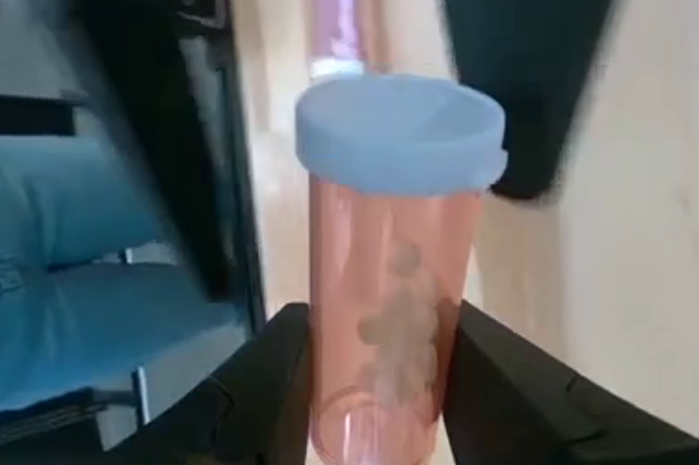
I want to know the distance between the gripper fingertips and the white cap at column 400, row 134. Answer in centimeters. 4.8 cm.
